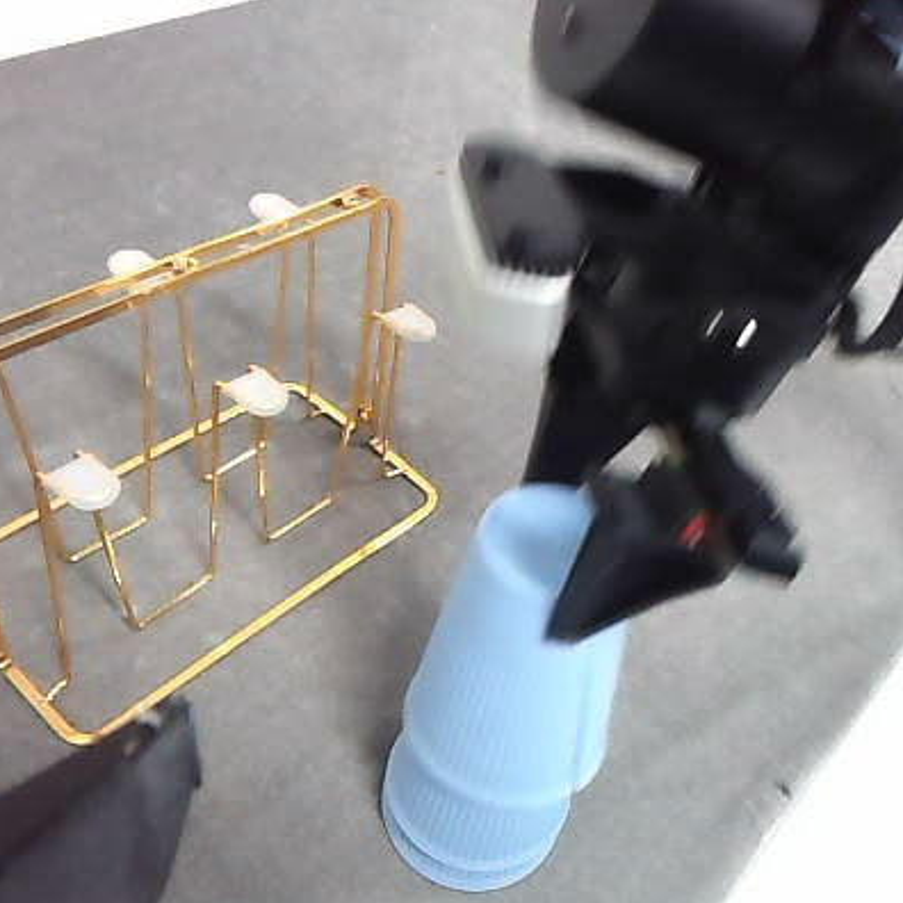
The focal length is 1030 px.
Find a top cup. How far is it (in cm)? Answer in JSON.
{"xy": [534, 607], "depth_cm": 34.5}
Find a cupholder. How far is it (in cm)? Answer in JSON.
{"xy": [156, 461], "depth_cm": 58.5}
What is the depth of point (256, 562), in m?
0.55
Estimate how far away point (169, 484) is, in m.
0.58
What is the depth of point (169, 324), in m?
0.66
